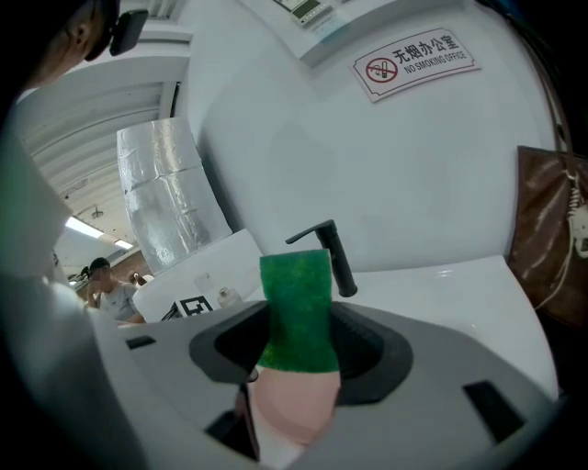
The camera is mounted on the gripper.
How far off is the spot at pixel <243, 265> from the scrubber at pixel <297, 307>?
48.7 cm
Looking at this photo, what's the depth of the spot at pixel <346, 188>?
30.9 cm
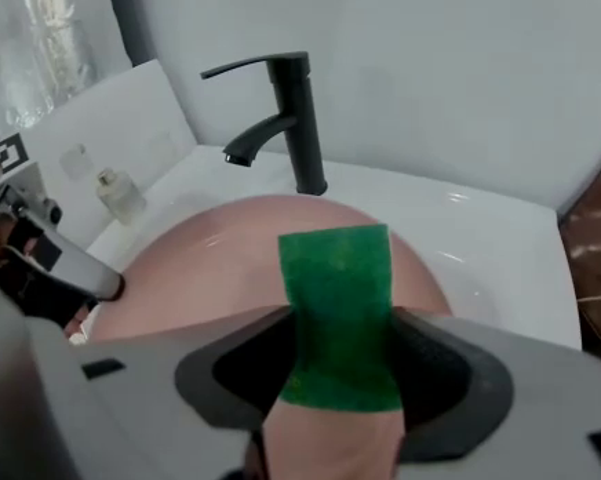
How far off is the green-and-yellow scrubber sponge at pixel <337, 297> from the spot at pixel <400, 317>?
3.3 cm
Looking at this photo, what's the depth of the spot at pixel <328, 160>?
34.2 cm
